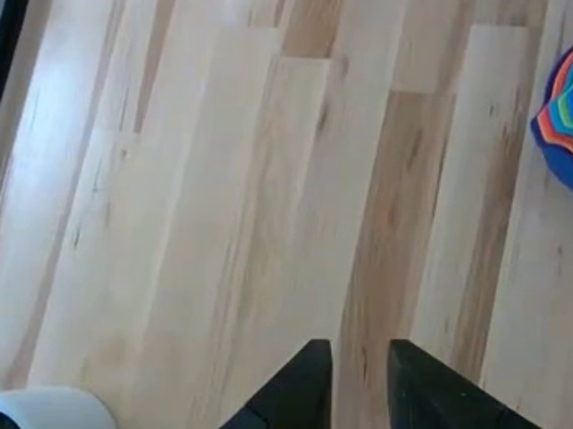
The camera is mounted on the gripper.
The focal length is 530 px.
the white plant pot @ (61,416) horizontal side vs hand: left
remaining stroke from the jaw tips to the white plant pot: 7 inches
up-down alignment to the white plant pot, tool frame: down by 6 inches
